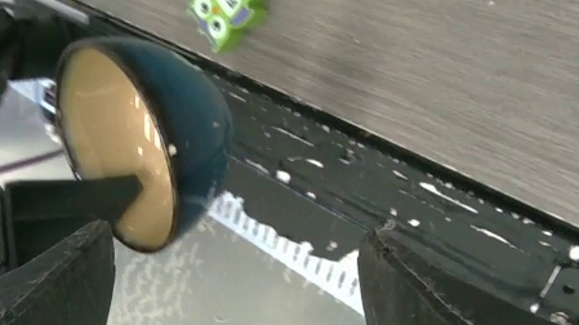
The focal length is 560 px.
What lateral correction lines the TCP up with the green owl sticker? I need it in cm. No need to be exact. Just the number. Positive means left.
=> 1
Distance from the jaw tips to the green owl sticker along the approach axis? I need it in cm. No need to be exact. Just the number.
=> 29
